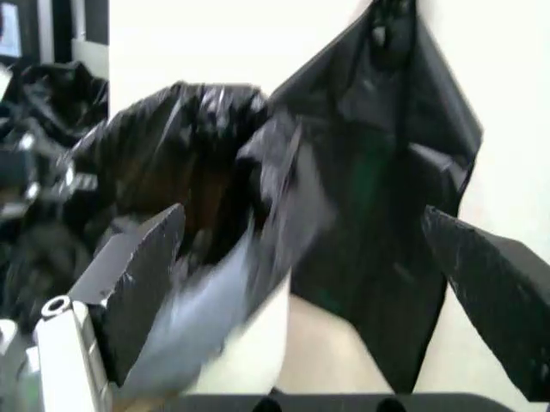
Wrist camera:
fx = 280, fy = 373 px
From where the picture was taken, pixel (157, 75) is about 59.5 cm away.
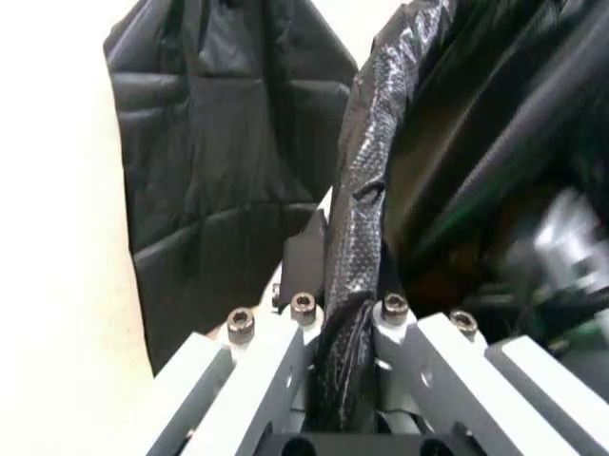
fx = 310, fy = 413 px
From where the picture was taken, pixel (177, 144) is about 32.7 cm away.
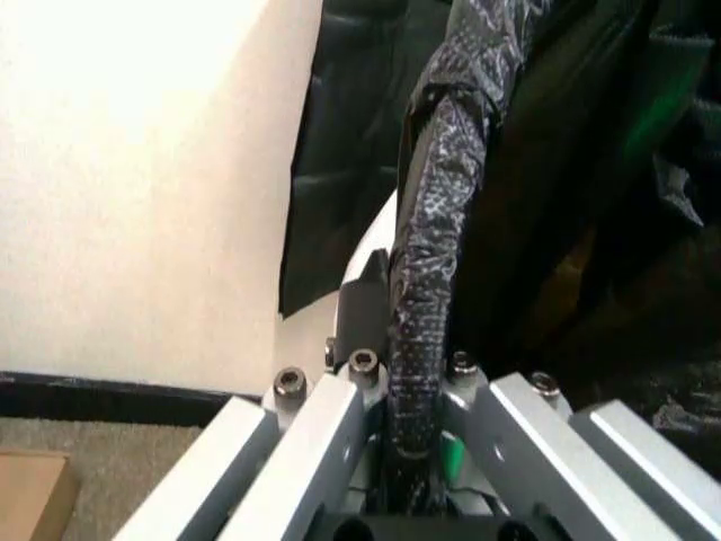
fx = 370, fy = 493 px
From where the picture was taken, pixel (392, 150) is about 36.6 cm away.
